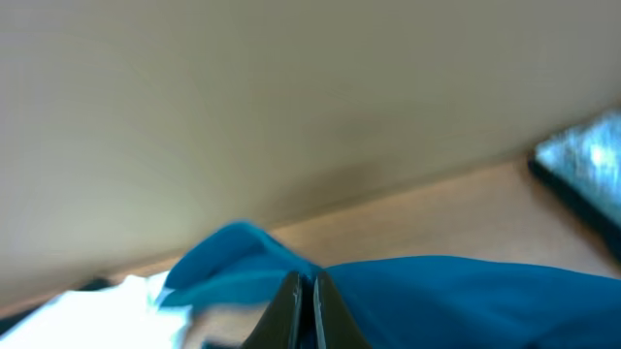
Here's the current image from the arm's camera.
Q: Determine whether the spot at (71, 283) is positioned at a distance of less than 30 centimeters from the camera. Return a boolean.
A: false
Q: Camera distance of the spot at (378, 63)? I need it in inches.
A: 12.4 inches
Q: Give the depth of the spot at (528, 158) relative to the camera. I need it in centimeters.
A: 54.7 centimeters
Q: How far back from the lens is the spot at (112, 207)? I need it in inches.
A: 14.4 inches
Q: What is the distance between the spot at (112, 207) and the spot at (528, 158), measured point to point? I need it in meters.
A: 0.644 meters
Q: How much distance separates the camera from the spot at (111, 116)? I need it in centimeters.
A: 27.5 centimeters
